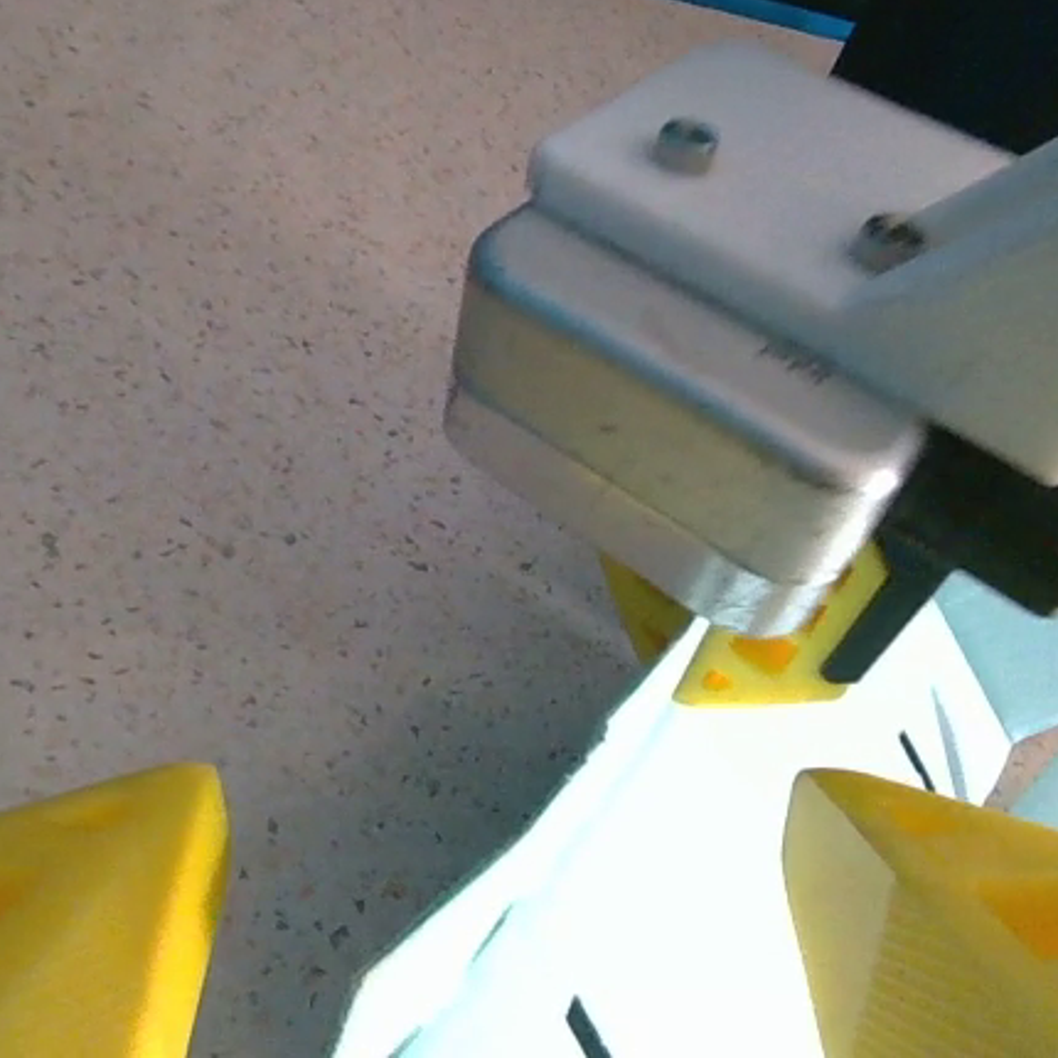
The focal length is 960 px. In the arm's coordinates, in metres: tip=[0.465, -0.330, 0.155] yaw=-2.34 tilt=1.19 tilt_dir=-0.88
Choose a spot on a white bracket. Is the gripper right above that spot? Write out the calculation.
White bracket: at (987, 298)
Where the gripper would land: (342, 1049)
Gap right in the image: about 0.021 m
Gap up in the image: about 0.019 m
Image right, in the arm's axes = (cos(yaw), sin(yaw)) = (cos(-2.34), sin(-2.34)) = (-0.696, -0.718)
Image up, in the arm's axes = (-sin(yaw), cos(yaw)) = (0.718, -0.696)
Move = gap right * image right + gap up * image up = 0.021 * (-0.696, -0.718) + 0.019 * (0.718, -0.696) = (-0.001, -0.028) m
Goal = tip + move = (0.465, -0.330) + (-0.001, -0.028) = (0.464, -0.358) m
Length of the move = sqrt((-0.001)^2 + (-0.028)^2) = 0.028 m
Lined up (within 0.02 m)? 0.028 >= 0.02, so no
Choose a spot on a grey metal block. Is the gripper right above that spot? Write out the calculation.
Grey metal block: at (665, 409)
Where the gripper would land: (342, 1049)
Gap right in the image: about 0.003 m
Gap up in the image: about 0.020 m
Image right, in the arm's axes = (cos(yaw), sin(yaw)) = (cos(-2.34), sin(-2.34)) = (-0.696, -0.718)
Image up, in the arm's axes = (-sin(yaw), cos(yaw)) = (0.718, -0.696)
Move = gap right * image right + gap up * image up = 0.003 * (-0.696, -0.718) + 0.020 * (0.718, -0.696) = (0.012, -0.016) m
Goal = tip + move = (0.465, -0.330) + (0.012, -0.016) = (0.477, -0.346) m
Length of the move = sqrt(0.012^2 + (-0.016)^2) = 0.02000 m
Lined up (within 0.02 m)? 0.02000 >= 0.02, so no
